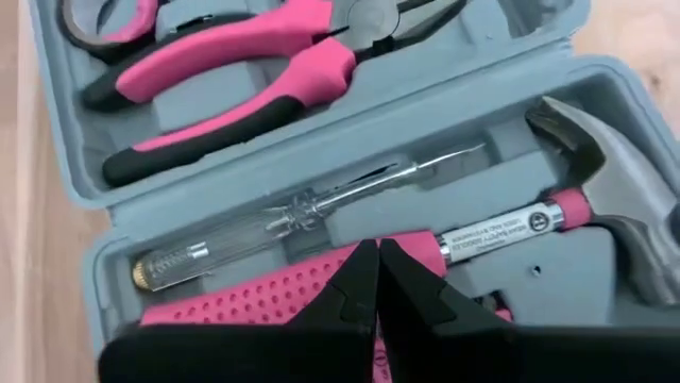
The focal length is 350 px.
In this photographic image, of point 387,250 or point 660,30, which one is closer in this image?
point 387,250

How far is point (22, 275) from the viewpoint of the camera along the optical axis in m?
0.14

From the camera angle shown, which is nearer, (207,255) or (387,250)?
(387,250)

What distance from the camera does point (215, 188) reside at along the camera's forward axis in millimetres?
123

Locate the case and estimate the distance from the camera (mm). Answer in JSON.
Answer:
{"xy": [425, 200], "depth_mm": 112}

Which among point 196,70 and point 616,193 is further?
point 196,70

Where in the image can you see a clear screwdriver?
[308,202]

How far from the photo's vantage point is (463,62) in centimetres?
12.2

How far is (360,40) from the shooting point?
0.13m

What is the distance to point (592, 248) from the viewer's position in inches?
4.22

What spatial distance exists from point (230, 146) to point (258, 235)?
1.38 inches

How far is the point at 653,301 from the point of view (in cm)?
10.4

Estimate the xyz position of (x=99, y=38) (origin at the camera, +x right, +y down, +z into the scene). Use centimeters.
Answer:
(-10.0, -6.4, 14.1)

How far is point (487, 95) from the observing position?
11.8 cm

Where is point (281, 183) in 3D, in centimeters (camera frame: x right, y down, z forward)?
(-2.1, -0.4, 12.1)

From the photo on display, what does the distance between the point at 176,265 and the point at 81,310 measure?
5.4 centimetres

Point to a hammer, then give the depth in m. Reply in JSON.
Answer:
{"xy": [574, 160], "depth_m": 0.114}

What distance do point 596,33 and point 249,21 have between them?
0.14 meters

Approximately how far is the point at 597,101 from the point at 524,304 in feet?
0.24

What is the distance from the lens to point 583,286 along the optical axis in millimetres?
106
